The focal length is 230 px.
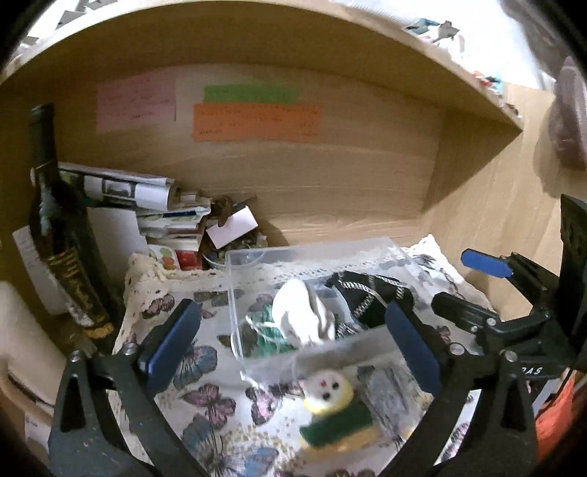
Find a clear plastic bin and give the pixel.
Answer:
(235,305)

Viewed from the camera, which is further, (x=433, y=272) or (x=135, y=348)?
(x=433, y=272)

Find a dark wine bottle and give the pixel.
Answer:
(62,226)

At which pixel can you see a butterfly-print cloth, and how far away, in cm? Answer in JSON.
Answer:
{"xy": [206, 399], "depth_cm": 17.3}

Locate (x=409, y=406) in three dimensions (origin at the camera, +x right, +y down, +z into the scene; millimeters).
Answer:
(129, 188, 172)

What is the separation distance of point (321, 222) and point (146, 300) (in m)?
0.352

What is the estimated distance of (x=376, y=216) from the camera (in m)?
0.494

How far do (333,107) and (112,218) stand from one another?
374 millimetres

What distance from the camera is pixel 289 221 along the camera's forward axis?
1.433 feet

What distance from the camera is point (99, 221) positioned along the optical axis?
197mm

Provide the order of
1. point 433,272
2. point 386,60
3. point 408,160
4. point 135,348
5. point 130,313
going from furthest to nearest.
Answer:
point 408,160, point 433,272, point 130,313, point 386,60, point 135,348

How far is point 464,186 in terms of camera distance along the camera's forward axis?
385 mm

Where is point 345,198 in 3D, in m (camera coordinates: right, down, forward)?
(0.105, -0.078, 0.446)

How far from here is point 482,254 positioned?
0.542ft

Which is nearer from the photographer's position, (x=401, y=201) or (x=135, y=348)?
(x=135, y=348)

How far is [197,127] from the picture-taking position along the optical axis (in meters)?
0.300

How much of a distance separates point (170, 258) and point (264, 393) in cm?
20.1

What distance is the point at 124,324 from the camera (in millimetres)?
197

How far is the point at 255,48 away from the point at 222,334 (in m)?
0.348

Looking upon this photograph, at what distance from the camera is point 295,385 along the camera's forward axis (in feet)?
0.657
